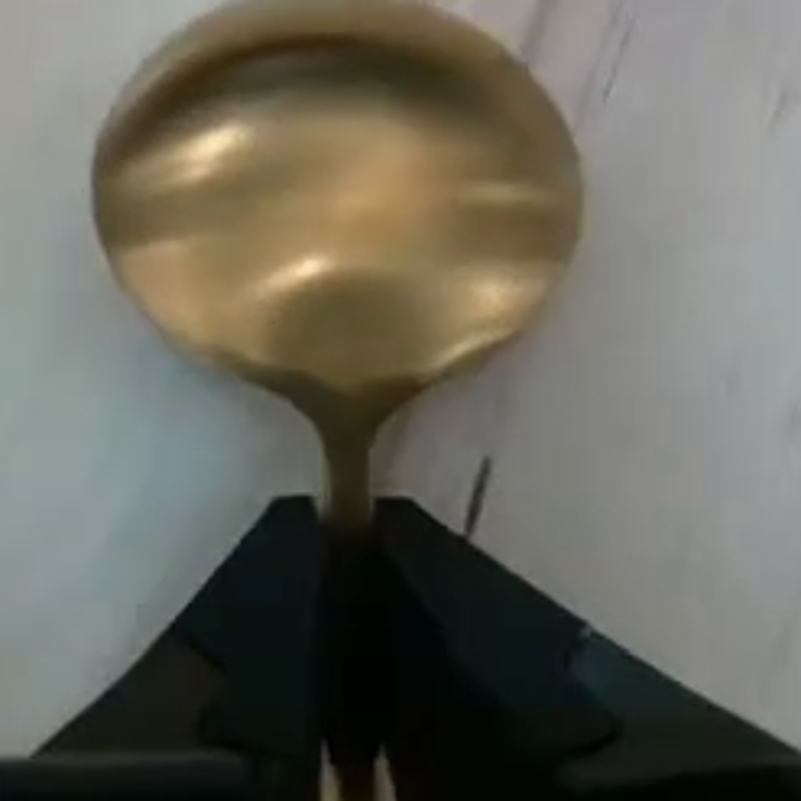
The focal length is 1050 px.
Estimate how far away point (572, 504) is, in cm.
9.8
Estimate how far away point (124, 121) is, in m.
0.094
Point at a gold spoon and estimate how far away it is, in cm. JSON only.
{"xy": [338, 157], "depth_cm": 9.2}
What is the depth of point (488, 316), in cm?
9.2
